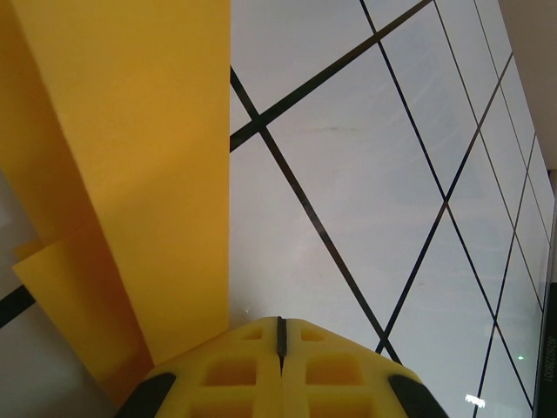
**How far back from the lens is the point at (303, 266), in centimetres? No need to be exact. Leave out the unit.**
12

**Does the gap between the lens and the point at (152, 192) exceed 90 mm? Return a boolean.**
False

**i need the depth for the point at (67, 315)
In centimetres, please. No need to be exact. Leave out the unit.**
7

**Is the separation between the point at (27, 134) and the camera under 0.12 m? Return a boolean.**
True

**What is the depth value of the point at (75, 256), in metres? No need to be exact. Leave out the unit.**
0.07

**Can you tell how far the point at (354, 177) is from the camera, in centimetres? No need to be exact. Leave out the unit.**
14

